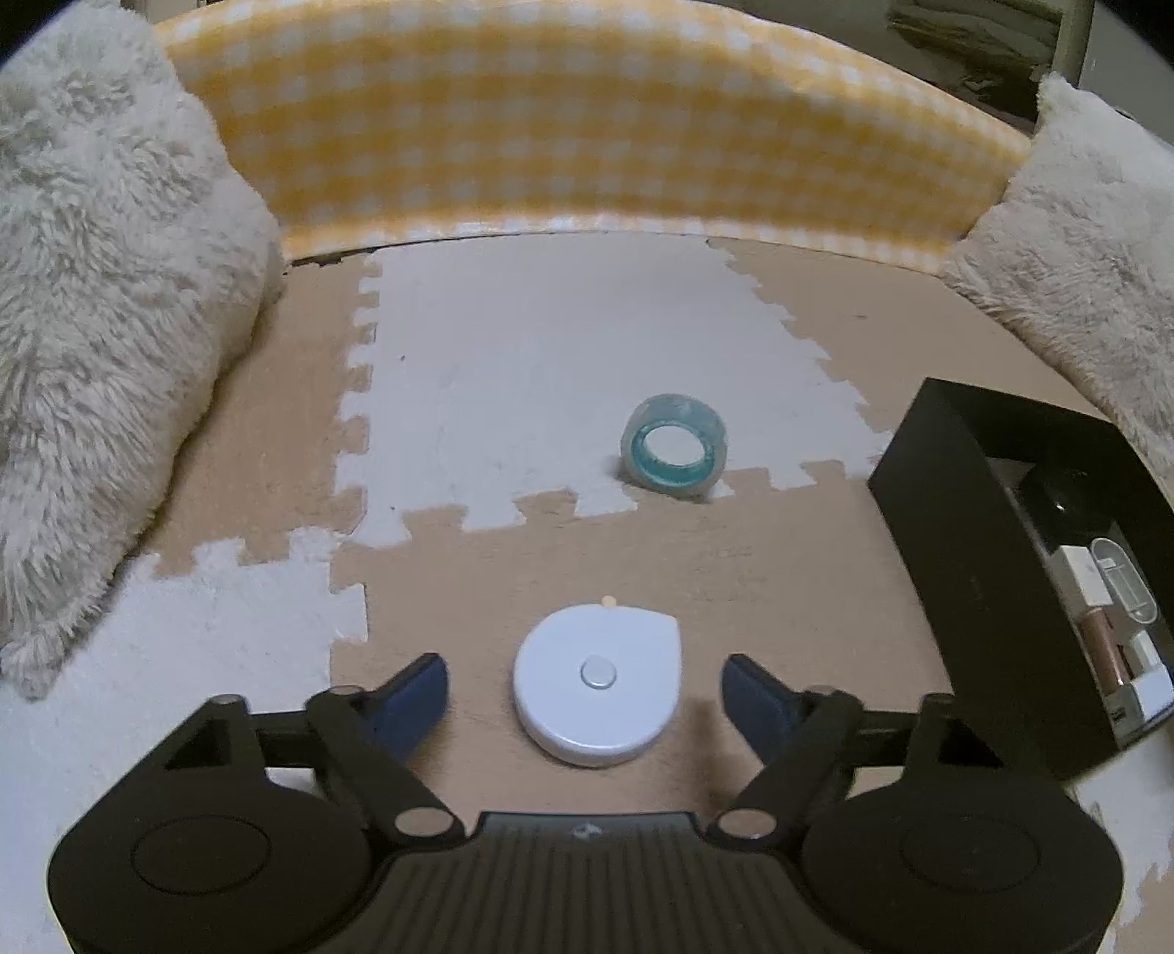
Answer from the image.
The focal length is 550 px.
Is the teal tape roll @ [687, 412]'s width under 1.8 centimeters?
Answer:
no
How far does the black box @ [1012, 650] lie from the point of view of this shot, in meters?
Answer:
0.152 meters
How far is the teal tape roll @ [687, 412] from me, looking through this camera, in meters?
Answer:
0.208 meters
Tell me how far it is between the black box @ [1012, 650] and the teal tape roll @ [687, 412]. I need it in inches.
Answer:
6.2 inches
